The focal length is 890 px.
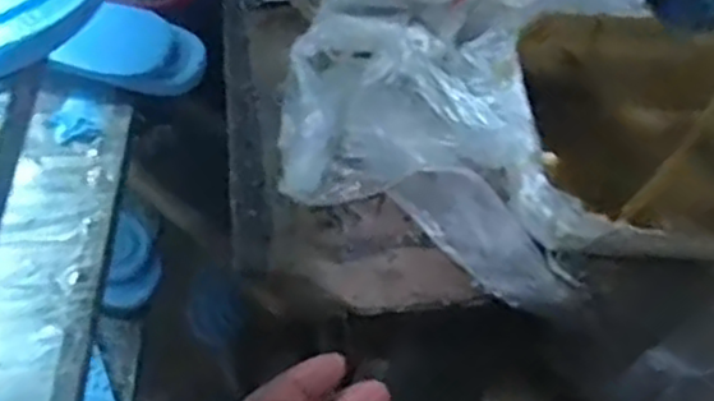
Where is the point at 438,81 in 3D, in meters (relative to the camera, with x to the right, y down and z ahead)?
(0.042, -0.063, 0.477)

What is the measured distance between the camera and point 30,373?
0.442 m

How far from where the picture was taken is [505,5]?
60.5 centimetres

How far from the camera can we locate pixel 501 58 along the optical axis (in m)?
0.496

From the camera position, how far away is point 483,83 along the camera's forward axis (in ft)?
1.597

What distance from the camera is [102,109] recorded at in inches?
21.40

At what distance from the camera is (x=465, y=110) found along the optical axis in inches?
18.33

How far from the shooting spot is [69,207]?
49.9 cm

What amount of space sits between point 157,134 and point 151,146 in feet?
0.039

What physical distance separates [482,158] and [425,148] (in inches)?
1.17

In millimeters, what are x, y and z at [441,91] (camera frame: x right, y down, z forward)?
(43, -57, 473)

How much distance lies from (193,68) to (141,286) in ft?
0.686

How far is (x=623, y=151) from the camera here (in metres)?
0.563

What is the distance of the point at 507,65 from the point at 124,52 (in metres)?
0.237

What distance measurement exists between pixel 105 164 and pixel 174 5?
0.148 metres

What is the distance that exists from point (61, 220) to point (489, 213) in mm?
238

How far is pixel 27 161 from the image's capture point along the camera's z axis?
1.681 ft

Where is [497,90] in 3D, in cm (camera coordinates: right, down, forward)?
(7.3, -5.9, 48.6)
